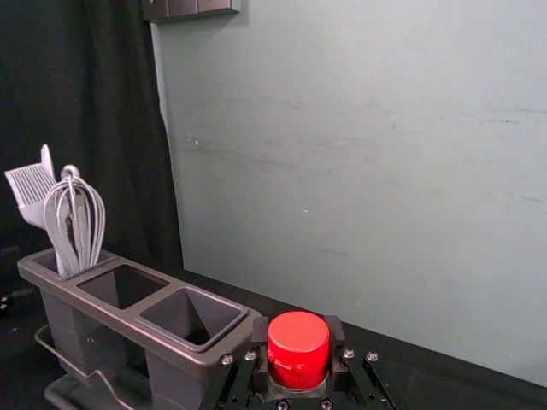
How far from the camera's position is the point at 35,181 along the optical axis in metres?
0.287

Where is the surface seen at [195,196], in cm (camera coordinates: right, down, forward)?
(-21.9, -2.7, 95.3)

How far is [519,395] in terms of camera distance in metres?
0.362

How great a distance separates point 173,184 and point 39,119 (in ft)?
1.162

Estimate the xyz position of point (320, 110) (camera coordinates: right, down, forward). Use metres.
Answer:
(0.101, -0.200, 0.706)

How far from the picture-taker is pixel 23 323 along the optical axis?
1.526 ft

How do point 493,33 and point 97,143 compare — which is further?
point 97,143

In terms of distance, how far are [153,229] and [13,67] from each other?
0.490m

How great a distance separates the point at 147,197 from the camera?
36.95 inches

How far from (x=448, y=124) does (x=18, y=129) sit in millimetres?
881

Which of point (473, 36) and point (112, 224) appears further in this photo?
point (112, 224)

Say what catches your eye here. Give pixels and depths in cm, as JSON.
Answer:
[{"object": "red cap", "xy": [298, 350], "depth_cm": 12.7}]

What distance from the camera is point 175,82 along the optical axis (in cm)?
87.1

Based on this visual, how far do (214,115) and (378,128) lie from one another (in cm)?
40.2

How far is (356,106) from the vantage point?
669mm

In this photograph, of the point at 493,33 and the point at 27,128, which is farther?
the point at 27,128

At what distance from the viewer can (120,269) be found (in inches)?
11.97

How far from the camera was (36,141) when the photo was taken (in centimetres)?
75.9
